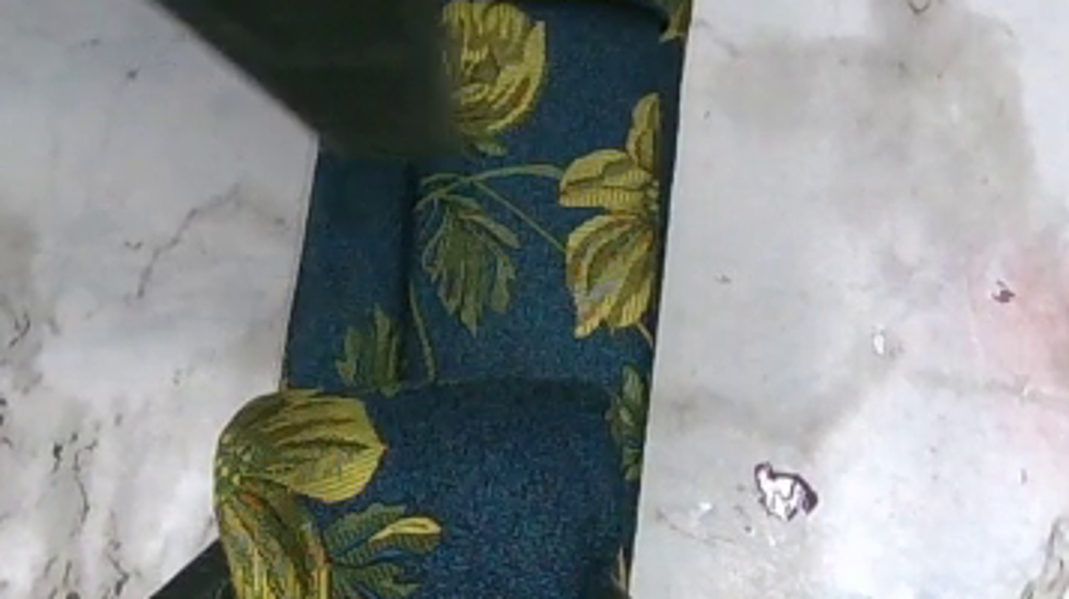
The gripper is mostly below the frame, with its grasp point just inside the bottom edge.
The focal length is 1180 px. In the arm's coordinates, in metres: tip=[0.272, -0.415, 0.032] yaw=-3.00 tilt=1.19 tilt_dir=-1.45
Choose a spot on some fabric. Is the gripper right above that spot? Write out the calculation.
Fabric: pixel (423, 504)
Going straight down, the gripper lands at: (419, 584)
Gap right in the picture ~ 0.000 m
Gap up in the picture ~ 0.000 m
Picture right, in the arm's axes = (cos(yaw), sin(yaw)) = (cos(-3.00), sin(-3.00)) = (-0.990, -0.141)
Picture up, in the arm's axes = (-sin(yaw), cos(yaw)) = (0.141, -0.990)
Move = gap right * picture right + gap up * picture up = 0.000 * (-0.990, -0.141) + 0.000 * (0.141, -0.990) = (0.000, 0.000) m
New position = tip + move = (0.272, -0.415) + (0.000, 0.000) = (0.272, -0.415) m
Length of the move = sqrt(0.000**2 + 0.000**2) = 0.000 m
Lined up (within 0.02 m)? 0.000 < 0.02, so yes
